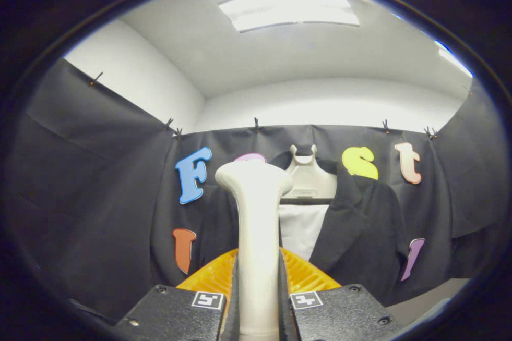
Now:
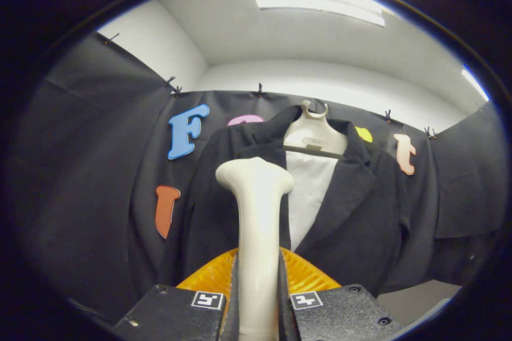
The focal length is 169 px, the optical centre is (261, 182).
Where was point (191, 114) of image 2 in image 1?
[195, 159]
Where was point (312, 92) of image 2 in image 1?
[307, 118]
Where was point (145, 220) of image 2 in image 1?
[167, 261]
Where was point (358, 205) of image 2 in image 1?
[350, 247]
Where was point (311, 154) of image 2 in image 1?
[303, 204]
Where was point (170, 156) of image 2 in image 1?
[182, 201]
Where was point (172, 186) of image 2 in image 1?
[187, 229]
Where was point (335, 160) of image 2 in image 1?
[325, 208]
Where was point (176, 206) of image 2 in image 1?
[193, 247]
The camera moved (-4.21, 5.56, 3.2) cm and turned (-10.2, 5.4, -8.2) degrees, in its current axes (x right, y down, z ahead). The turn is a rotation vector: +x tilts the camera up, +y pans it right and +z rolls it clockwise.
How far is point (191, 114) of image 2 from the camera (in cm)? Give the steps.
Same point in image 1: (195, 159)
Lens distortion: too large to triangulate
Estimated depth ≈ 83.1 cm
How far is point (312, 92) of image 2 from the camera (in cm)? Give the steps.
Same point in image 1: (307, 118)
Lens distortion: too large to triangulate
Estimated depth ≈ 124.9 cm
